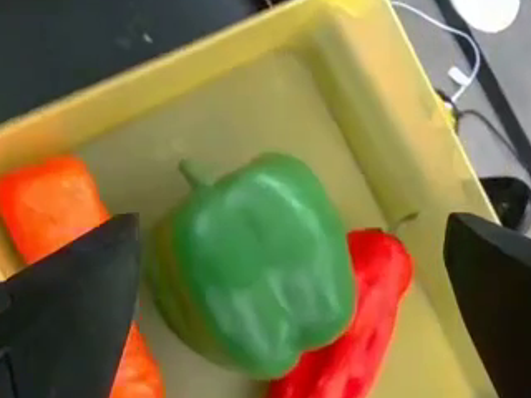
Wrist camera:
**Question:** Would a robot be mistaken if it reported that the orange carrot appears right of the green pepper at (251, 262) in the camera image? Format: JSON
**Answer:** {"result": "yes"}

**Question:** Sliding the camera sideways to get the bin at (394, 38) out of the shot quickest, which way should it move, left or right? Format: JSON
**Answer:** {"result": "left"}

**Question:** Starting from the centre of the picture, which direction leads away from the orange carrot, right or left? Format: JSON
**Answer:** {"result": "right"}

**Question:** Exchanging the red chilli with the green pepper at (251, 262), does the red chilli travel toward the image's left or right side? Format: JSON
**Answer:** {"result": "left"}

